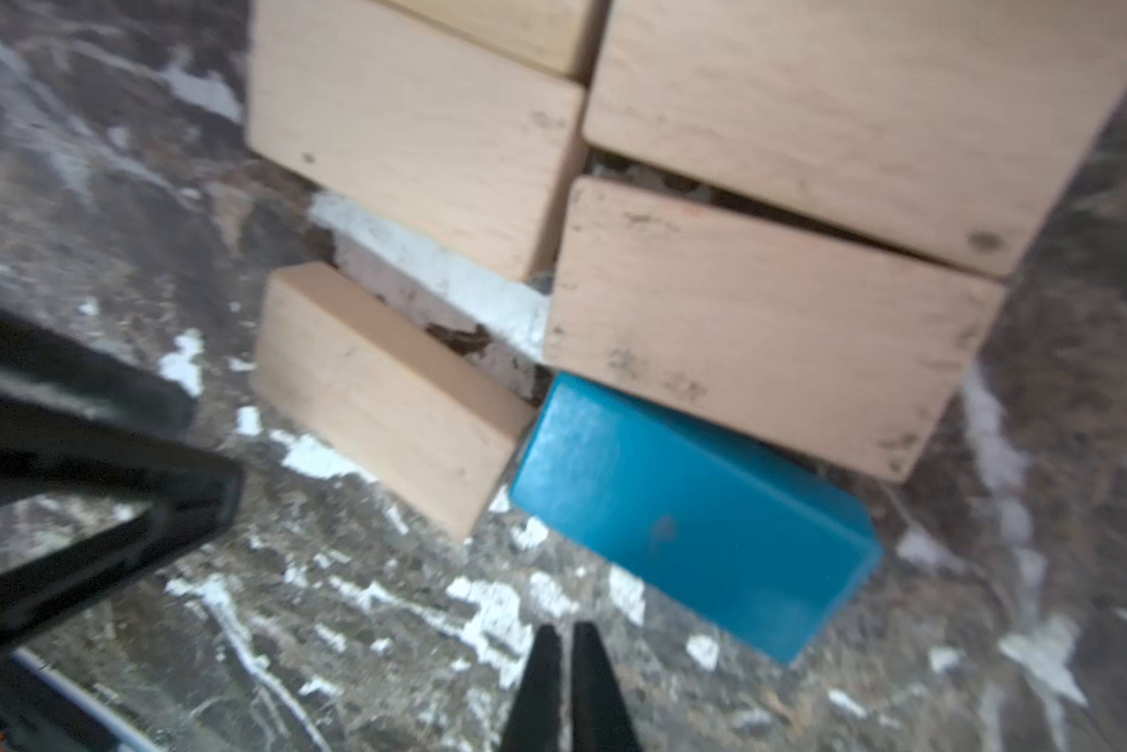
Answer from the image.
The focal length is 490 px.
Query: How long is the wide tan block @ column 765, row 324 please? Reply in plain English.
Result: It comes to about 60 millimeters.
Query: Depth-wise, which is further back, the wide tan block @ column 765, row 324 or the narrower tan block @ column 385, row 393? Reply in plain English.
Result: The narrower tan block is further.
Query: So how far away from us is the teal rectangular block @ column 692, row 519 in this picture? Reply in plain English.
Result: The camera is 83 millimeters from the teal rectangular block @ column 692, row 519.
